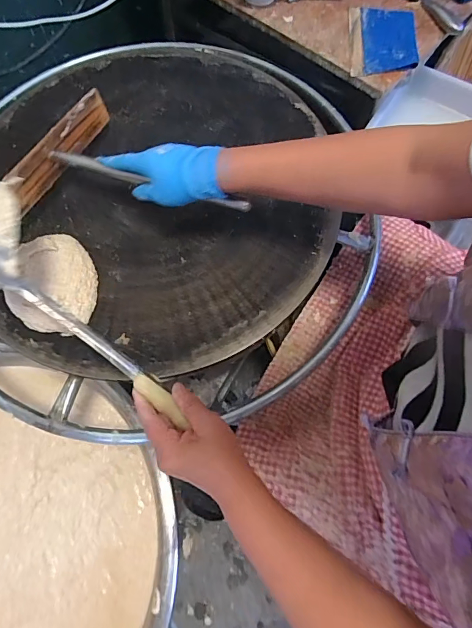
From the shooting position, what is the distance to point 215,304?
537 mm

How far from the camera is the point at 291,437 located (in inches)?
23.25

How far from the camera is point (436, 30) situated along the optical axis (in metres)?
0.708

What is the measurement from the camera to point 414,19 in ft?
2.349

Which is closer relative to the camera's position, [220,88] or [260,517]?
[260,517]

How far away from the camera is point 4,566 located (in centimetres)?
65.8

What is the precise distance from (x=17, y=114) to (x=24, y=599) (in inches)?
29.32

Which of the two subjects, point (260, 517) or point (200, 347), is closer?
point (260, 517)

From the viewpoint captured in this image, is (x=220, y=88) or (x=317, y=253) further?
(x=220, y=88)

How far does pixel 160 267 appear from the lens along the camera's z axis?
55.2 centimetres

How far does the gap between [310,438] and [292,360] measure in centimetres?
13.4

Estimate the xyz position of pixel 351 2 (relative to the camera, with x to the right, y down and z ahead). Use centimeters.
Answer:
(23.6, -64.2, 73.2)

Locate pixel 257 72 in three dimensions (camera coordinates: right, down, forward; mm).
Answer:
(38, -441, 664)

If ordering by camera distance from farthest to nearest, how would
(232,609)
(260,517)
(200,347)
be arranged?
(232,609)
(200,347)
(260,517)

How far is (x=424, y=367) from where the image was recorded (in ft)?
1.265

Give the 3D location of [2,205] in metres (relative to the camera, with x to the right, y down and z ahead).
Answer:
(-0.225, -0.109, 0.374)

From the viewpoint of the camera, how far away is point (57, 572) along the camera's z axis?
2.151 ft

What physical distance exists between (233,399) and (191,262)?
0.564m

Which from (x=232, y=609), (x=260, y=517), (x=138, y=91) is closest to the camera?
(x=260, y=517)

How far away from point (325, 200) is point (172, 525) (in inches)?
19.86

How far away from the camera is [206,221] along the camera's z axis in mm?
572

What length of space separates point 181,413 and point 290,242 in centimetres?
27.9

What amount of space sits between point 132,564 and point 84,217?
0.517 m
